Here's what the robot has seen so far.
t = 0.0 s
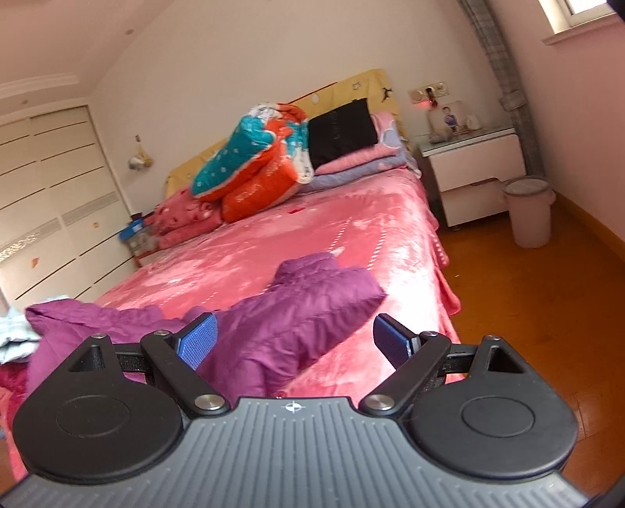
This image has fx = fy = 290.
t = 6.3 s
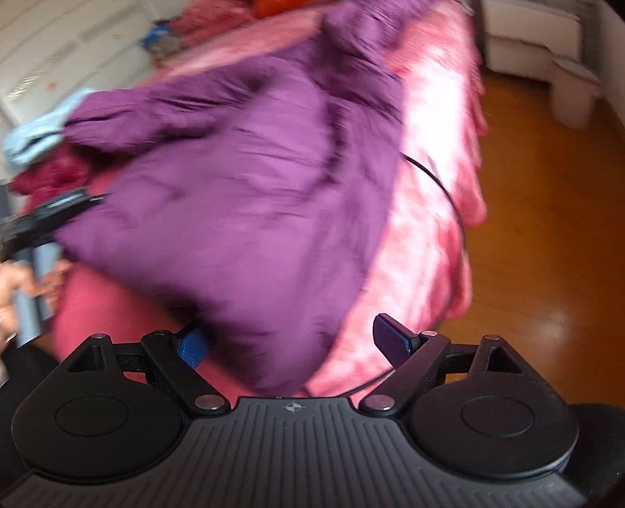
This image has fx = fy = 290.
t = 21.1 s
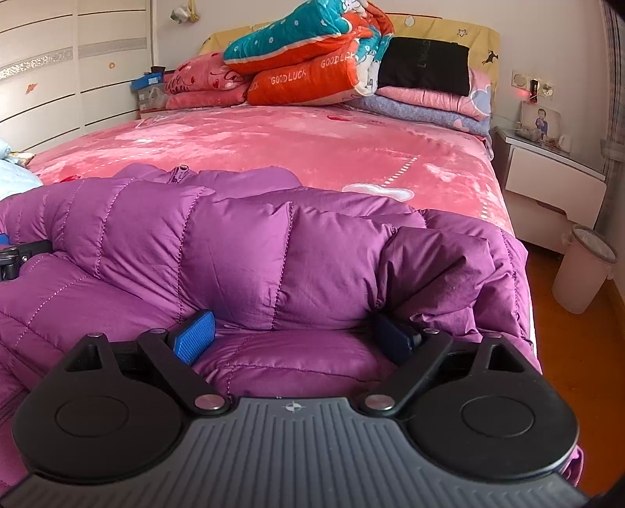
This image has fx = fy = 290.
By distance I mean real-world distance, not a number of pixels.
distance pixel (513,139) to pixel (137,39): 2.82 m
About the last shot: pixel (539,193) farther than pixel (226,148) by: 0.34 m
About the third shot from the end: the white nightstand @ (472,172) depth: 1.16 m
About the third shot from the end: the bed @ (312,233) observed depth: 0.88 m
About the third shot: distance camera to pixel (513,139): 0.84 m
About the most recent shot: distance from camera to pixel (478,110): 0.81 m
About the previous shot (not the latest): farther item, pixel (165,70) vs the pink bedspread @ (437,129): Pixel (165,70)
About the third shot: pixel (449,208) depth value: 0.31 m
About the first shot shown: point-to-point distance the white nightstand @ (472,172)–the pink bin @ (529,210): 0.35 m
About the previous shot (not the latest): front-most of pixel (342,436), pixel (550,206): Pixel (342,436)
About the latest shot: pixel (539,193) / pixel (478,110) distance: 0.41 m
